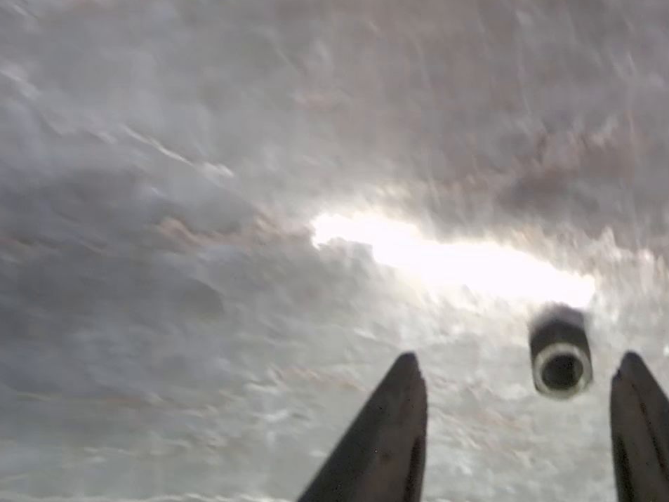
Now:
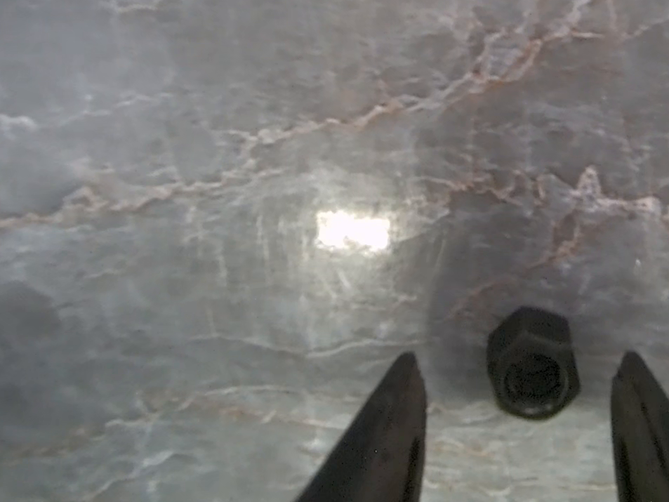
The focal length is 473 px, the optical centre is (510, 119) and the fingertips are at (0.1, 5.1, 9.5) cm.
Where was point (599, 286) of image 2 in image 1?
[608, 309]
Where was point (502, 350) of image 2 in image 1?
[538, 350]
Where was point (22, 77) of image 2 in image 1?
[228, 141]
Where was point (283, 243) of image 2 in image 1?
[393, 265]
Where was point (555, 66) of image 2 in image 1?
[591, 160]
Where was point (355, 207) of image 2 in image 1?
[447, 244]
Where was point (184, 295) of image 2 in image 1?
[318, 297]
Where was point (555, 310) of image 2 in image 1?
[577, 324]
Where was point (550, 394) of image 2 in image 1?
[570, 383]
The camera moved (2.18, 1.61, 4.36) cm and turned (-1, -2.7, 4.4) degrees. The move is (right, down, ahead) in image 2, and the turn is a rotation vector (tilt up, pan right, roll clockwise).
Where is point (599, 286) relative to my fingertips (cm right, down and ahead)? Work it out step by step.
In image 1: (608, 309)
Lens distortion: small
Without the rotation = (608, 309) rotated by (1, 2.7, -4.4) degrees = (645, 293)
Shift in x = 645 − 599 = 46 px
Pixels from centre = 645 − 510 = 135 px
Depth = (focal length × move right − pixels from centre × move ahead) ÷ shift = (473 × 2.18 − 135 × 4.36) ÷ 46 = (1031.14 − 588.6) ÷ 46 = 442.54 ÷ 46 = 9.6 cm
Right of the camera ≈ 1.8 cm
Down from the camera ≈ 3.2 cm
From the fingertips = (right, down, depth) − fingertips = (1.8, 3.2, 9.6) − (0.1, 5.1, 9.5) = (1.7, -1.9, 0.1) cm
Between the fingers? maybe
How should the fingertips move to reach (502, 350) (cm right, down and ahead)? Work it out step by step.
In image 1: (538, 350)
Lens distortion: small
Without the rotation = (538, 350) rotated by (1, 2.7, -4.4) degrees = (577, 337)
Shift in x = 577 − 502 = 75 px
Pixels from centre = 577 − 510 = 67 px
Depth = (focal length × move right − pixels from centre × move ahead) ÷ shift = (473 × 2.18 − 67 × 4.36) ÷ 75 = (1031.14 − 292.12) ÷ 75 = 739.02 ÷ 75 = 9.9 cm
Right of the camera ≈ -0.2 cm
Down from the camera ≈ 4.5 cm
From the fingertips = (right, down, depth) − fingertips = (-0.2, 4.5, 9.9) − (0.1, 5.1, 9.5) = (-0.3, -0.6, 0.4) cm
Between the fingers? maybe
